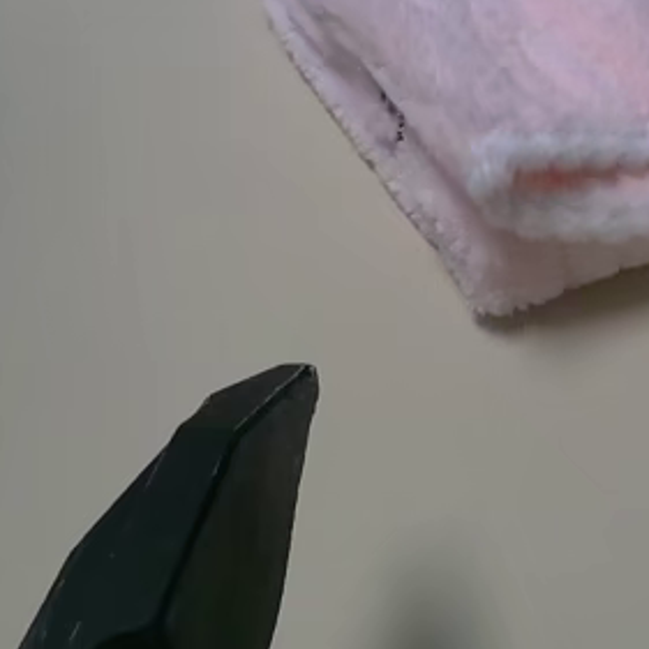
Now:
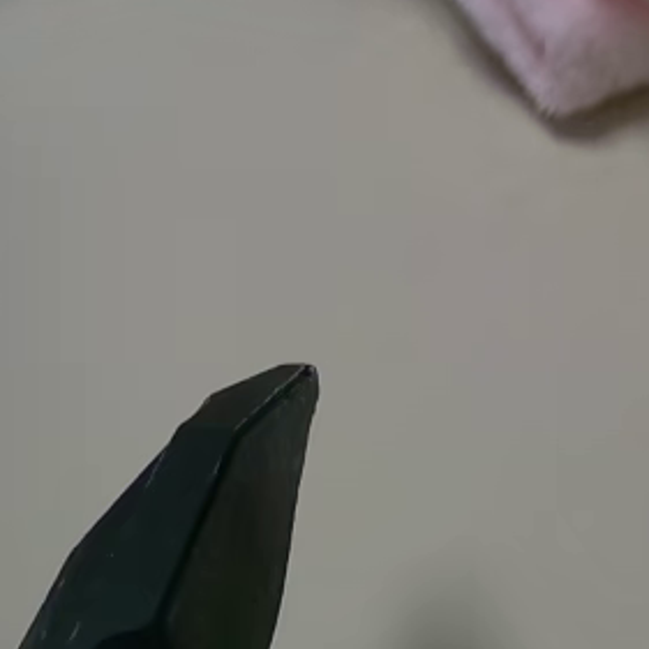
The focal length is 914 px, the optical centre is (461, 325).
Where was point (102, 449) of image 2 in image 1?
[174, 306]
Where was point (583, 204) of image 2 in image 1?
hidden
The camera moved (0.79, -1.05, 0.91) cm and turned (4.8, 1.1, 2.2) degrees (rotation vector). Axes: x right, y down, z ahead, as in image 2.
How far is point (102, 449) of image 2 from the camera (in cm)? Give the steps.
Match in image 1: (174, 306)
Lens distortion: small
Without the rotation = (174, 306) rotated by (-4.8, -1.1, -2.2) degrees = (155, 394)
Parallax in y = 394 - 449 = -55 px
Pixels from centre = 394 - 325 = 69 px
Depth = (focal length * move down - pixels from centre * move ahead) / parallax = (914 * (-1.05) - 69 * 0.91) / (-55) = (-959.7 - 62.79) / (-55) = -1022.49 / (-55) = 18.6 cm
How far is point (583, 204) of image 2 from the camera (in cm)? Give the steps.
Match in image 1: hidden, so can't triangulate
Depth ≈ 23.4 cm
